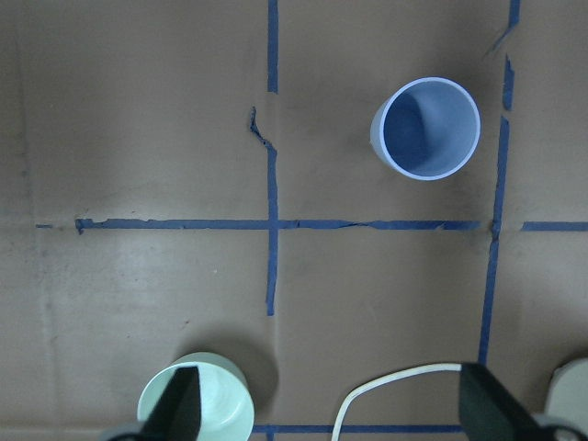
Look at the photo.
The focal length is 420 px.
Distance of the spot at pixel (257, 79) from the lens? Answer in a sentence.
The camera is separated from the spot at pixel (257, 79) by 42.2 cm.
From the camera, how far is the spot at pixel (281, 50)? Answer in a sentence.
The depth of the spot at pixel (281, 50) is 41.7 cm.
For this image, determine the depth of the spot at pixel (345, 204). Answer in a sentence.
The z-distance from the camera to the spot at pixel (345, 204) is 44.4 cm.
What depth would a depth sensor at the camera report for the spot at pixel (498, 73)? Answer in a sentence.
The distance between the lens and the spot at pixel (498, 73) is 42.3 cm.
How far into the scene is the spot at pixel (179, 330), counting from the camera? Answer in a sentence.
The spot at pixel (179, 330) has a depth from the camera of 46.6 cm.
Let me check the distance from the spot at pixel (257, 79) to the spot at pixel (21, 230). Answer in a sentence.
Going straight from the spot at pixel (257, 79) to the spot at pixel (21, 230) covers 29.4 cm.
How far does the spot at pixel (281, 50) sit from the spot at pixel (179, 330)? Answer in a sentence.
The real-world distance between the spot at pixel (179, 330) and the spot at pixel (281, 50) is approximately 31.4 cm.
